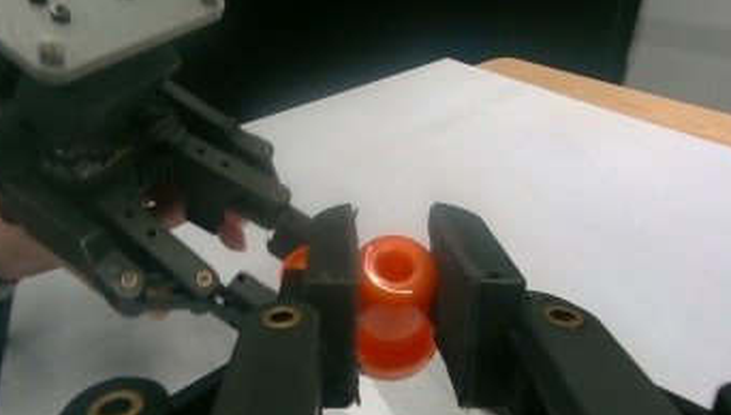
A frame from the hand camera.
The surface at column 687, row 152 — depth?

Maybe 35.4 centimetres.

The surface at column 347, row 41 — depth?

Maybe 78.4 centimetres.

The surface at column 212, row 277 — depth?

Maybe 14.8 centimetres.

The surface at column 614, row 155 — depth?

Maybe 36.4 centimetres.

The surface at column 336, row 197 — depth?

Maybe 36.3 centimetres.

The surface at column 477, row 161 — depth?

Maybe 38.1 centimetres.

